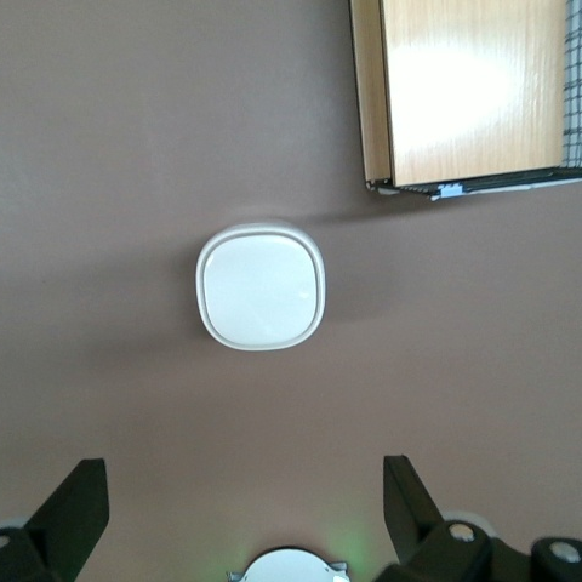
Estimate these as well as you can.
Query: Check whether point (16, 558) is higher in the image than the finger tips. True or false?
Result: False.
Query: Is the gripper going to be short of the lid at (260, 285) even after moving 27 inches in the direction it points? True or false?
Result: False.
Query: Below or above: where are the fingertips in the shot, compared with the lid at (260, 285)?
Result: Below.
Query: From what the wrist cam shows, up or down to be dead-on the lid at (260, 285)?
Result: Up.
